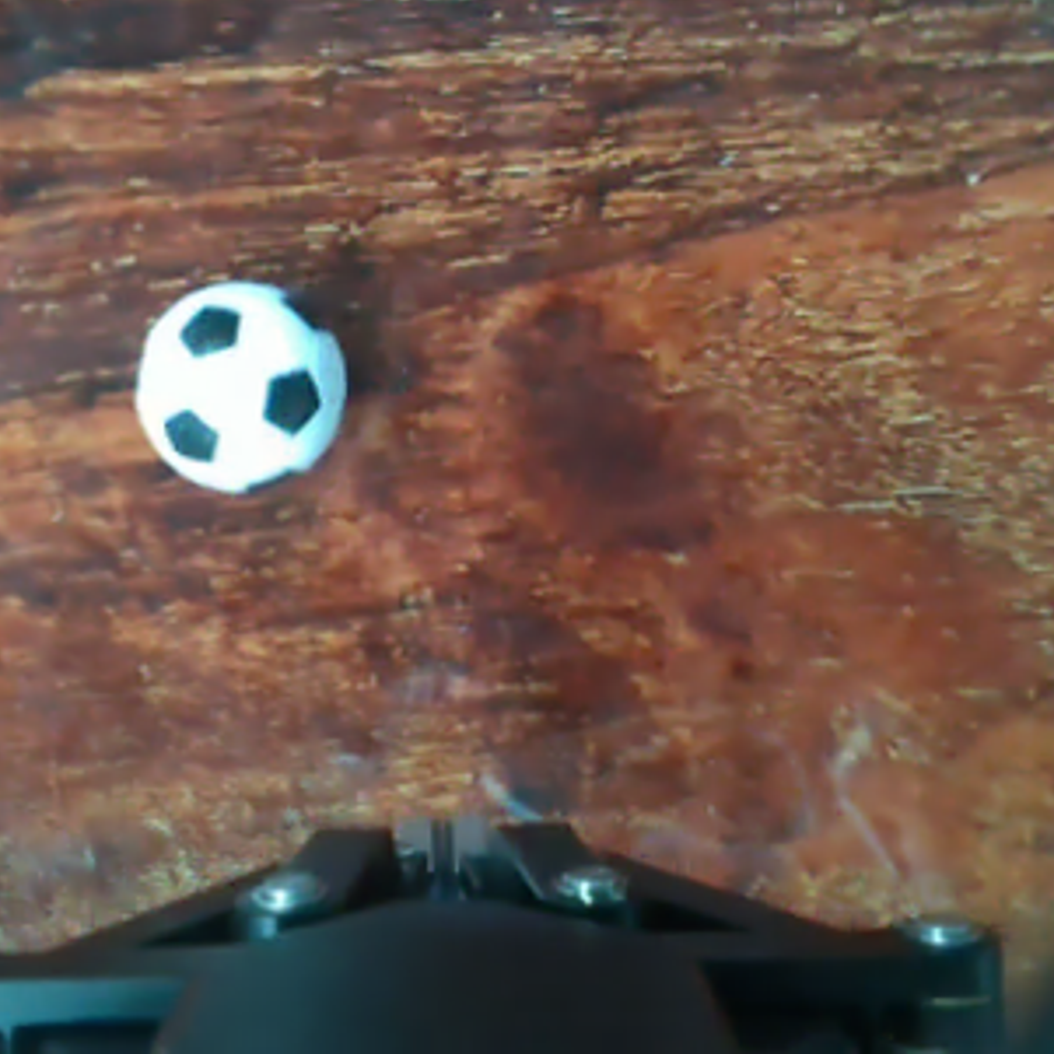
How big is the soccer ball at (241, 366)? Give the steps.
Physical span ≈ 3.4 cm
Opposite edges: (241, 285), (241, 491)
Apparent span = 491 − 285 = 206 px
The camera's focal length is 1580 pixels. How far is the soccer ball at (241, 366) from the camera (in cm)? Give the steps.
Distance from the camera = focal length × physical span ÷ apparent span = 1580 × 3.4 ÷ 206 = 26.1 cm
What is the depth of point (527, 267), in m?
0.29
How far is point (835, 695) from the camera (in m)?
0.30
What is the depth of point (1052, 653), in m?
0.30
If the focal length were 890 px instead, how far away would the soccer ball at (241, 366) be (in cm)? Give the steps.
Distance from the camera = focal length × physical span ÷ apparent span = 890 × 3.4 ÷ 206 = 14.7 cm
